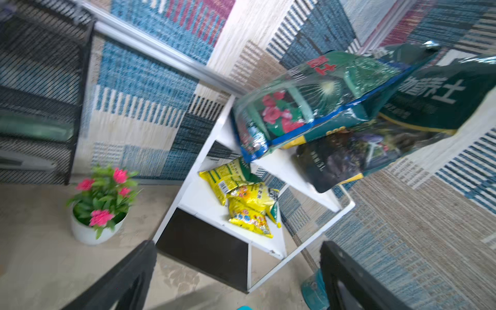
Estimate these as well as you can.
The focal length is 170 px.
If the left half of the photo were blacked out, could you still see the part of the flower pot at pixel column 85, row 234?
No.

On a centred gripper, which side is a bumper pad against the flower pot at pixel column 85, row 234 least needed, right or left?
Right.

